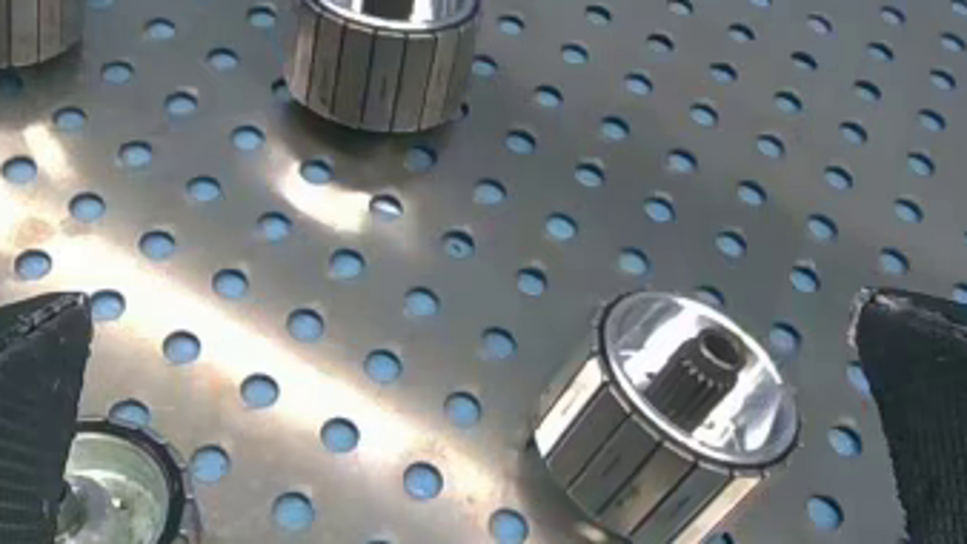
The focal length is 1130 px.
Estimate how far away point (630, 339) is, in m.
0.181
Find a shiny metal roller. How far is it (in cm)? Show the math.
Position in the image: (387, 21)
Endpoints: (295, 33), (472, 47)
Apparent span = √((472 − 295)² + (47 − 33)²) = 178 px
Actual span ≈ 3.6 cm
Depth = focal length × actual span / apparent span = 1130 × 3.6 / 178 = 22.9 cm
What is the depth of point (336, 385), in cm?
20.2
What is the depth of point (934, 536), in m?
0.089
